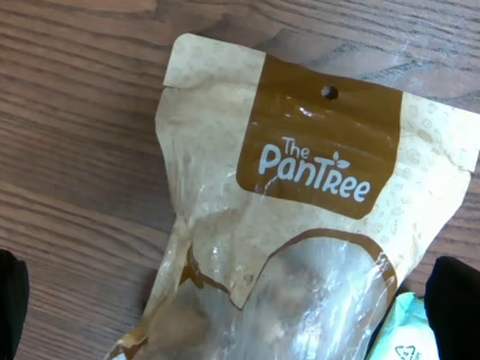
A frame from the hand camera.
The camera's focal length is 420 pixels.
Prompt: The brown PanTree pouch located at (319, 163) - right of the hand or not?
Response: yes

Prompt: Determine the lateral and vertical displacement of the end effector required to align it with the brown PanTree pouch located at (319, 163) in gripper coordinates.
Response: 0.043 m right, then 0.022 m down

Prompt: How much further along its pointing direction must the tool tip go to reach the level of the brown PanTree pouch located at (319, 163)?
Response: approx. 0.086 m

